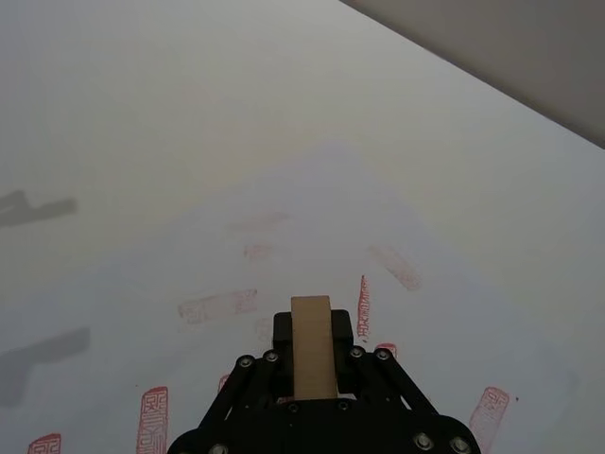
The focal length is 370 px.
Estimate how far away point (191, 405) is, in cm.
17.8
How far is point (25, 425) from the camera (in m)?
0.167
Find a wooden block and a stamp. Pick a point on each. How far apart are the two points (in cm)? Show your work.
Wooden block: pixel (312, 312), depth ≈ 16.2 cm
Stamp: pixel (152, 435), depth ≈ 17.0 cm
Difference in the image plane ≈ 9.4 cm
Depth difference = 17.0 - 16.2 = 0.8 cm
Total distance = sqrt(difference in the image plane^2 + depth difference^2) = sqrt(9.4^2 + 0.8^2) = 9.4 cm
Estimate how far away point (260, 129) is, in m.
0.275
